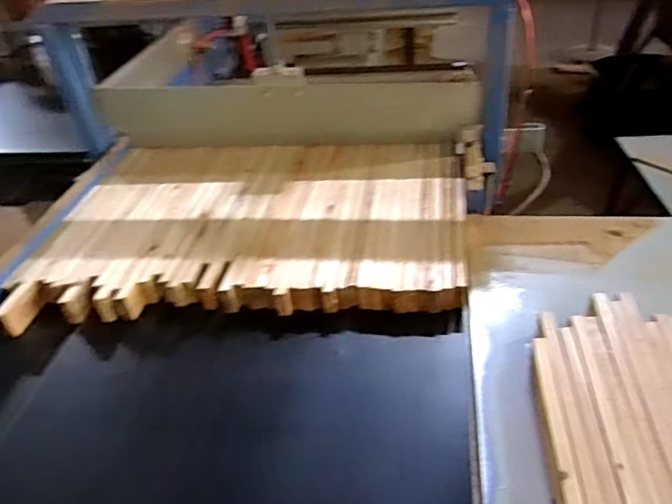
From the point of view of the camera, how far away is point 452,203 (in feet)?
3.32

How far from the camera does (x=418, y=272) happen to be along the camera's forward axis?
2.848 feet

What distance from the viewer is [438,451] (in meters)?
0.67

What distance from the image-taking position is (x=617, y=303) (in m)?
0.76

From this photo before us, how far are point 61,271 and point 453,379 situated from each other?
700 mm

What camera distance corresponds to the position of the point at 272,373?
30.48 inches

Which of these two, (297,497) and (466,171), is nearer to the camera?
(297,497)

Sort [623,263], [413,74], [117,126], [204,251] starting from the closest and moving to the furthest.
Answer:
[623,263] → [204,251] → [117,126] → [413,74]

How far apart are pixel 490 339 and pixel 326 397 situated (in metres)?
0.26

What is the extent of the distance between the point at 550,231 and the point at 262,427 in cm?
62.4

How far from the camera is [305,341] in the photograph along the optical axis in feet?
2.72

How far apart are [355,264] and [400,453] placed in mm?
327

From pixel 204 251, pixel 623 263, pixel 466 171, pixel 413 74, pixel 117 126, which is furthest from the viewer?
pixel 413 74

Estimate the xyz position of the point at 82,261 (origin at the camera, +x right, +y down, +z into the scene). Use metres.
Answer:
(-0.449, 0.016, 0.998)

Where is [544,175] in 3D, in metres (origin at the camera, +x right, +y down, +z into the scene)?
(0.465, -0.170, 1.161)

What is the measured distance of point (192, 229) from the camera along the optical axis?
1040 mm

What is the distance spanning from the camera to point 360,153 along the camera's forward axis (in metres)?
1.20

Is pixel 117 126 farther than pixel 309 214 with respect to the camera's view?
Yes

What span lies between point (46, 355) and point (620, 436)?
84.5 cm

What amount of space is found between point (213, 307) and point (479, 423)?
473mm

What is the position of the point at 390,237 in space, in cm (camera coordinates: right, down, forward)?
(9.8, -2.6, 94.8)

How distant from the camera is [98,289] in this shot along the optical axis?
925mm
